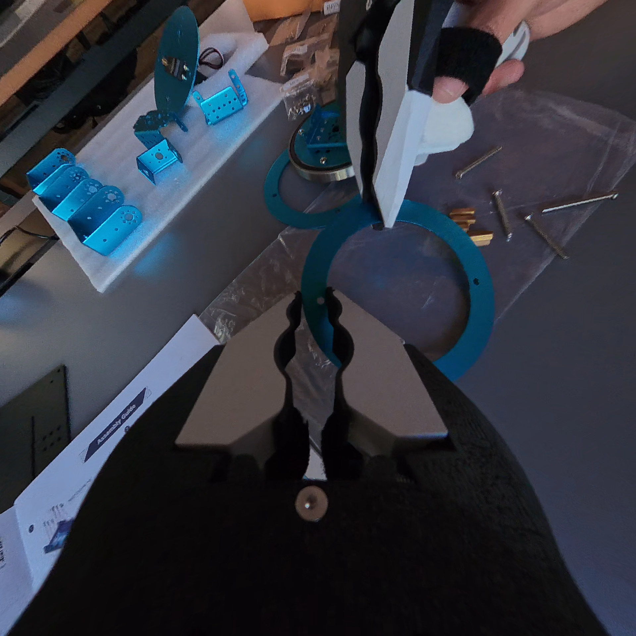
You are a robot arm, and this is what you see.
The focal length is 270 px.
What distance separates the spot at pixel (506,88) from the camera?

about 22 cm

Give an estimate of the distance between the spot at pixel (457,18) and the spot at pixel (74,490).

about 40 cm

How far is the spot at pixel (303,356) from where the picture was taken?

about 19 cm

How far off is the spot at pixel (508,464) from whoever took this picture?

about 6 cm

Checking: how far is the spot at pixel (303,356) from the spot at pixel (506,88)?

about 27 cm

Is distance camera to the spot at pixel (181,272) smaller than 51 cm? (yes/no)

yes

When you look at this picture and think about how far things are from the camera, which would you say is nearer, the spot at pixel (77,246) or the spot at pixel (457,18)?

the spot at pixel (457,18)

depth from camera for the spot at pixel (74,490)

about 21 cm

